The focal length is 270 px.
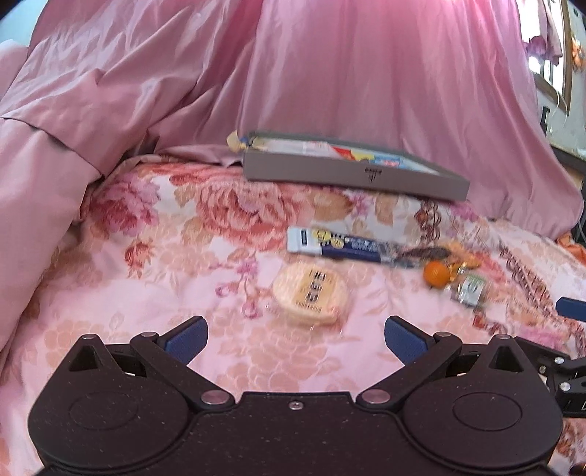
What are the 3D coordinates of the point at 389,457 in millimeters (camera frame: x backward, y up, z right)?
(-41, -41, 19)

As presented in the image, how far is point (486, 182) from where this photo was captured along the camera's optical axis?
573 mm

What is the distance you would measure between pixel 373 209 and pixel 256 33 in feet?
1.344

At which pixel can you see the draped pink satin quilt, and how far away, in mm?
[366,73], 486 mm

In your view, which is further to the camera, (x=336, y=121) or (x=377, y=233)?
(x=336, y=121)

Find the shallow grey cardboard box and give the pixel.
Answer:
[351,175]

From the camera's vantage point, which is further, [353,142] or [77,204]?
[353,142]

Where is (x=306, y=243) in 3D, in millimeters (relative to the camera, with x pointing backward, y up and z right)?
(-314, 10, 12)

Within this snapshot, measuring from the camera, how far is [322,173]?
0.327m

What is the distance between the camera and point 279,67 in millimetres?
432

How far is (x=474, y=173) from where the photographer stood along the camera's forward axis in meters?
0.584

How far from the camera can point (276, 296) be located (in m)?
0.241

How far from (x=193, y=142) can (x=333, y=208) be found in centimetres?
29.3

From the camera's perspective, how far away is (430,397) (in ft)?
0.184

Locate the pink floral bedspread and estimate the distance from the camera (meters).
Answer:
[154,264], 0.263 meters

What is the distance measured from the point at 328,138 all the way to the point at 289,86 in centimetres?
13.8

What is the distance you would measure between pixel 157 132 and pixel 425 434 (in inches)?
17.45

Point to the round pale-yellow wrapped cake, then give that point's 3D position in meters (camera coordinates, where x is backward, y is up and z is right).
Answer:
[309,293], at (-0.245, -0.036, 0.012)

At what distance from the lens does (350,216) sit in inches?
13.74

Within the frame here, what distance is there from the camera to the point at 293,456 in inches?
1.70
